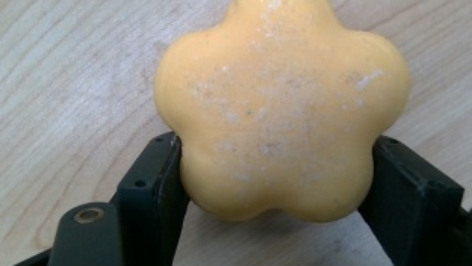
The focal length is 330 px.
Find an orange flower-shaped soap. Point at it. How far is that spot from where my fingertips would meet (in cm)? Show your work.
Where the fingertips would meet: at (268, 157), depth ≈ 11.2 cm
Orange flower-shaped soap: at (282, 86), depth ≈ 7.1 cm
Ahead = object depth - fingertip depth = 7.1 - 11.2 = -4.1 cm
Right of the fingertips ≈ -0.1 cm
Down from the fingertips ≈ -1.6 cm
Total distance = √(ahead² + right² + down²) = √((-4.1)² + (-0.1)² + (-1.6)²) = 4.4 cm
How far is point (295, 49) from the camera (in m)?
0.071
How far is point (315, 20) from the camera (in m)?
0.071
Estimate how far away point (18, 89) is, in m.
0.114
